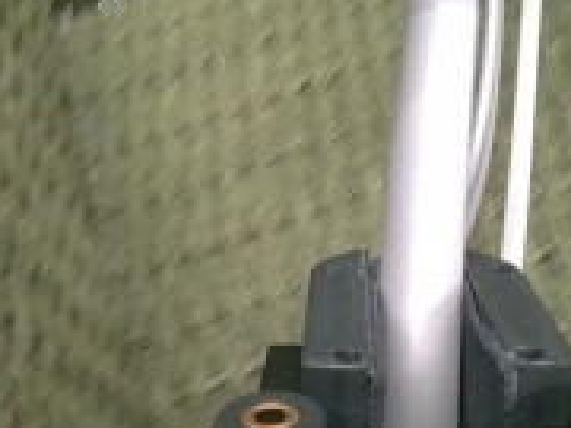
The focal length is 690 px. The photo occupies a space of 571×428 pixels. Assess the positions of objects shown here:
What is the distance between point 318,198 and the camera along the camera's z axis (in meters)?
0.242

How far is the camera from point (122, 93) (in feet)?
0.911

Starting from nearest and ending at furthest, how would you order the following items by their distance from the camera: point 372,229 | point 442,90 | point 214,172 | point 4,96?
point 442,90 < point 4,96 < point 372,229 < point 214,172

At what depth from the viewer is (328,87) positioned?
26.4cm

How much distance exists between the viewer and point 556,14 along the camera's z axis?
0.263 metres

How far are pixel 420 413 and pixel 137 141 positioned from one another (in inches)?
7.78

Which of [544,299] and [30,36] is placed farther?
[30,36]

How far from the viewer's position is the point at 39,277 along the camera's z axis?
17.6 centimetres

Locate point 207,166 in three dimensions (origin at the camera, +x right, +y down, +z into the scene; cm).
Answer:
(-2.8, -1.7, 25.5)

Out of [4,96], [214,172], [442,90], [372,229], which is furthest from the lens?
[214,172]

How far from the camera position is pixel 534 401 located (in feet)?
0.246

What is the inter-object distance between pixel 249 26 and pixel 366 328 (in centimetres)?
21.9

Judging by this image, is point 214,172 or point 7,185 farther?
point 214,172

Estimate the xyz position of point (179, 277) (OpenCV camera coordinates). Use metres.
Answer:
(-0.035, 0.022, 0.235)

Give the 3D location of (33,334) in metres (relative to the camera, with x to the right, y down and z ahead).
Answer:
(-0.057, 0.027, 0.159)

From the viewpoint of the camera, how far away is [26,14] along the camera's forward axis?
263 millimetres

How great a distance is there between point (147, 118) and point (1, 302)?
5.27 inches

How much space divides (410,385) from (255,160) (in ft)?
0.558

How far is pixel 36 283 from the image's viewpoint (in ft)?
0.566

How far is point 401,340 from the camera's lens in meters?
0.093

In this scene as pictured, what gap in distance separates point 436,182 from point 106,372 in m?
0.131

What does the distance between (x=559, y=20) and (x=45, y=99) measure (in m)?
0.191

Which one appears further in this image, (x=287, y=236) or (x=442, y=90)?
(x=287, y=236)
